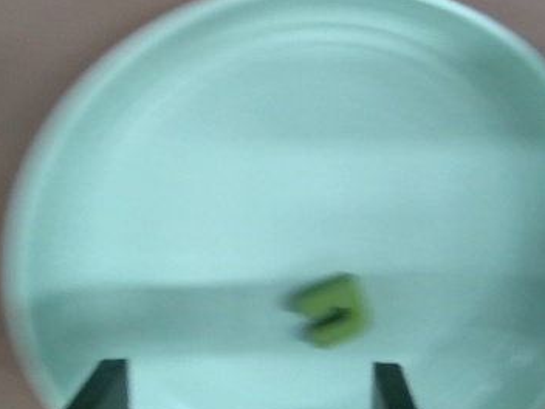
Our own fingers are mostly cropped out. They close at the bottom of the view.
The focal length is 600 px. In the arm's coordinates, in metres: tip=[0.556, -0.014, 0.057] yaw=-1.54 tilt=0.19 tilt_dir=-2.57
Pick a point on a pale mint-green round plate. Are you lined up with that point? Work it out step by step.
Pale mint-green round plate: pixel (287, 132)
Going straight down, the gripper lands at: (246, 295)
Error right in the picture ~ 0.015 m
Error up in the picture ~ 0.060 m
Picture right, in the arm's axes = (cos(yaw), sin(yaw)) = (cos(-1.54), sin(-1.54)) = (0.031, -1.000)
Picture up, in the arm's axes = (-sin(yaw), cos(yaw)) = (1.000, 0.031)
Move = error right * picture right + error up * picture up = 0.015 * (0.031, -1.000) + 0.060 * (1.000, 0.031) = (0.060, -0.013) m
Goal = tip + move = (0.556, -0.014) + (0.060, -0.013) = (0.616, -0.027) m
Distance to move = sqrt(0.060**2 + (-0.013)**2) = 0.061 m
Lined up (within 0.02 m)? 0.061 >= 0.02, so no
